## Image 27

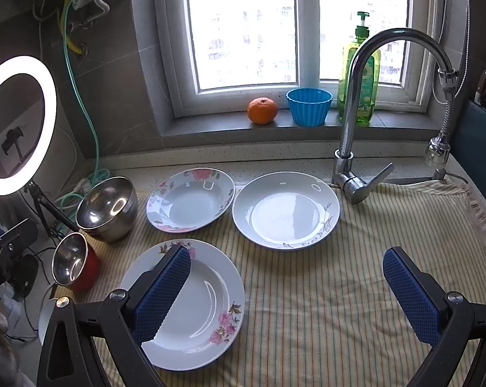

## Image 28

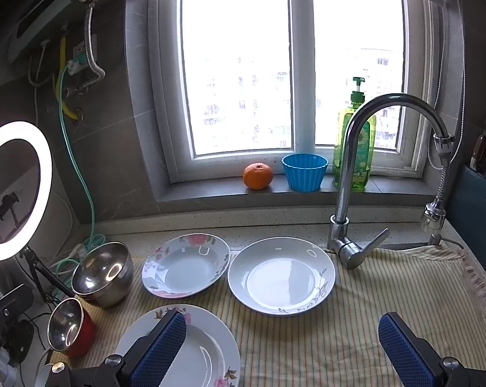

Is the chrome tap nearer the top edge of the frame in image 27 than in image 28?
Yes
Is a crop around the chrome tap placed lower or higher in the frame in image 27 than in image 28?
Higher
